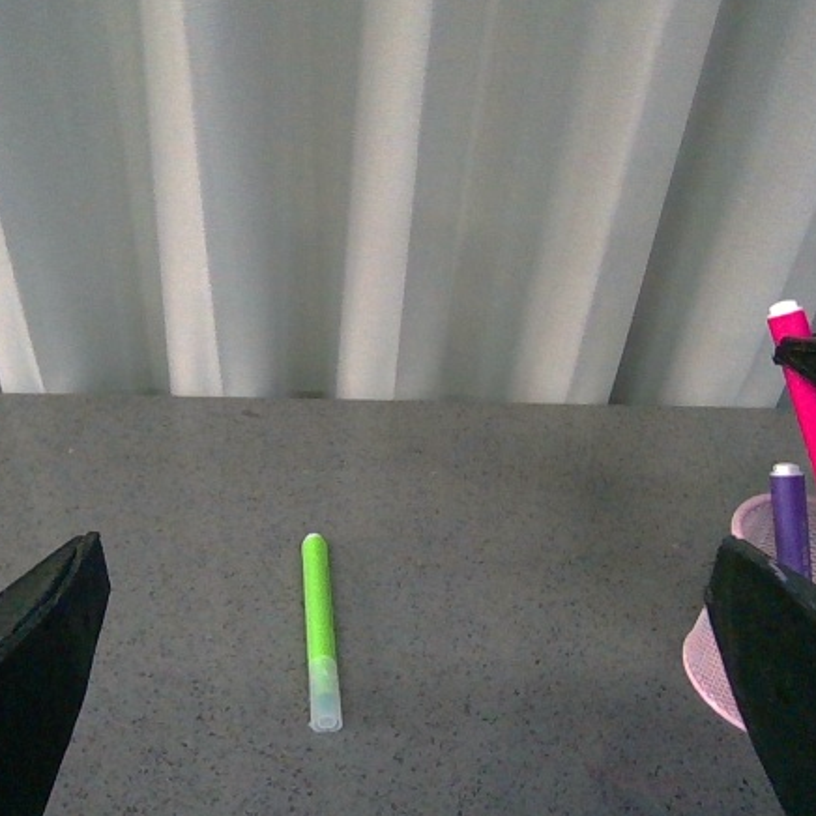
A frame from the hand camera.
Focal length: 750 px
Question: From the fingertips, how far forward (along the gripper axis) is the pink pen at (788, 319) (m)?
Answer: 0.183 m

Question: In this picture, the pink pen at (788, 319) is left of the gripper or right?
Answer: right

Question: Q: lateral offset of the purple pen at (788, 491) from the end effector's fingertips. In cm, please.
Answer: 22.4 cm right

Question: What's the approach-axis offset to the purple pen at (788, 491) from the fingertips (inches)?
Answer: 9.0 in

